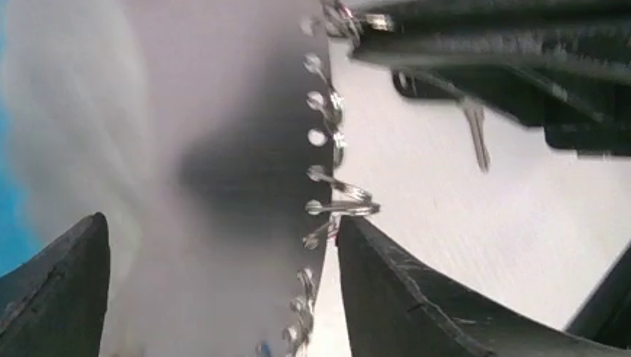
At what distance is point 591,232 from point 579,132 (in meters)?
0.206

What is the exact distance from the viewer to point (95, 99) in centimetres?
22.1

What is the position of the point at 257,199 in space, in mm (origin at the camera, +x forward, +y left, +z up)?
(162, 16, -5)

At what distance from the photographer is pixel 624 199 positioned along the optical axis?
0.410 metres

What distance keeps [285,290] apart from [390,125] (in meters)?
0.163

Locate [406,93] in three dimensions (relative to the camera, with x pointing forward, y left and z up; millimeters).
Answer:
(316, -44, 42)

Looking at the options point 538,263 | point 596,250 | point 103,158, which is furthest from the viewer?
point 596,250

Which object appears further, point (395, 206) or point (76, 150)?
point (395, 206)

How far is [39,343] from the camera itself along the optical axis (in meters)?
0.090

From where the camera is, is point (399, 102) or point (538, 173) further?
point (538, 173)

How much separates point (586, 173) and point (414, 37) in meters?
0.276

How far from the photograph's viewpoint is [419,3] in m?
0.154

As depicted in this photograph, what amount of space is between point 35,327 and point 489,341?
62 mm

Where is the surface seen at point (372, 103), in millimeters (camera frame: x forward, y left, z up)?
(303, -26, 36)

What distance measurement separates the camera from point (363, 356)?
0.413ft

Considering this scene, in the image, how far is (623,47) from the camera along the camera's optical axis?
0.486 feet

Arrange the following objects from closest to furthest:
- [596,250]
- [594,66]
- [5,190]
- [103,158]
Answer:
[594,66]
[5,190]
[103,158]
[596,250]

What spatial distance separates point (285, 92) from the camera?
155mm

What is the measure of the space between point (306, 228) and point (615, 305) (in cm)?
29.5

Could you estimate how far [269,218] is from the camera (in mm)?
160

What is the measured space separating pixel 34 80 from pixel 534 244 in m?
0.266

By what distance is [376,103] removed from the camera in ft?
0.999

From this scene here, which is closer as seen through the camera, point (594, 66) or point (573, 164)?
point (594, 66)
